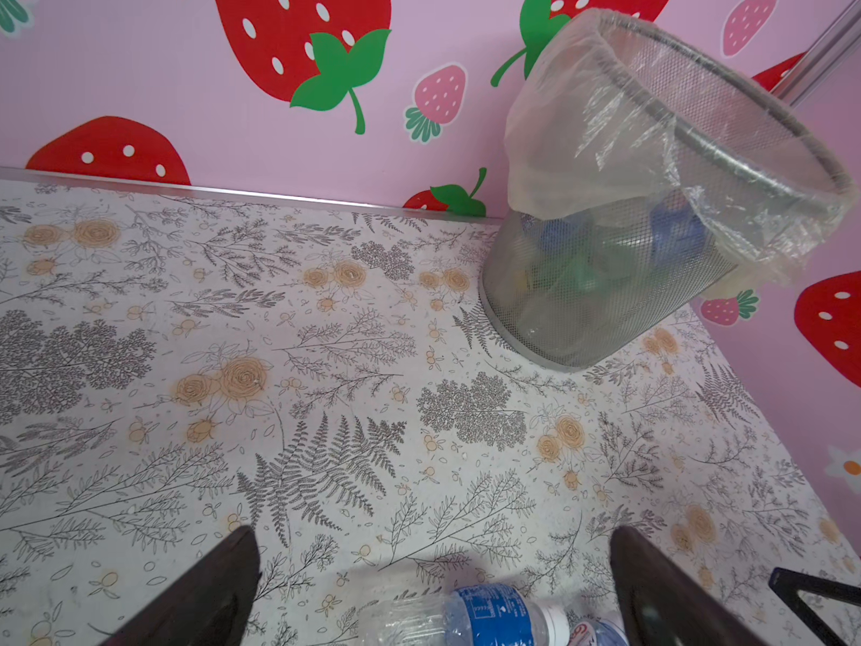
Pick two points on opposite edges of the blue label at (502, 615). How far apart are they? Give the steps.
Physical span ~ 4.5 cm
Endpoints: (470, 621), (528, 611)
Span in the image = sqrt((528 - 470)**2 + (621 - 611)**2) = 59 px
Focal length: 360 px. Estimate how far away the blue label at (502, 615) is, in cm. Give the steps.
Depth = focal length * physical span / span in the image = 360 * 4.5 / 59 = 27.5 cm
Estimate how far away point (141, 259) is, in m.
0.378
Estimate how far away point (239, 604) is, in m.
0.084
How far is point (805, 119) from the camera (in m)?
0.523
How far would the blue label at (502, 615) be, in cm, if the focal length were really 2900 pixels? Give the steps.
Depth = focal length * physical span / span in the image = 2900 * 4.5 / 59 = 221.2 cm
